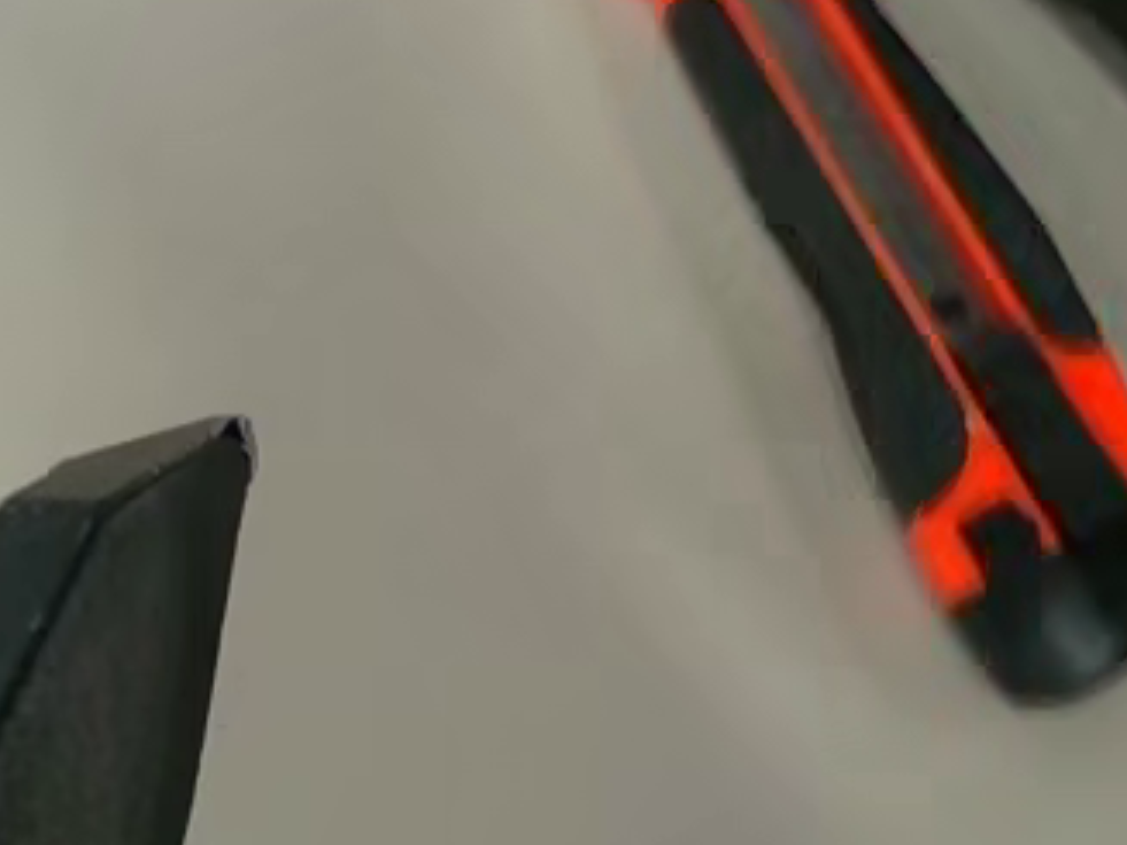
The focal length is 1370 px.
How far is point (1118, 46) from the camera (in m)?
0.220
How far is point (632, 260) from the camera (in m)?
0.213
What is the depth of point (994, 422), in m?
0.193
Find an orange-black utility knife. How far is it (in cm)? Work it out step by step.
Pixel: (1001, 422)
Opposite edges: (800, 277), (1006, 180)
Span in pixels = sqrt((1006 - 800)^2 + (277 - 180)^2) = 228 px
Real span ≈ 3.4 cm
Distance from the camera = focal length * real span / span in pixels = 1370 * 3.4 / 228 = 20.4 cm
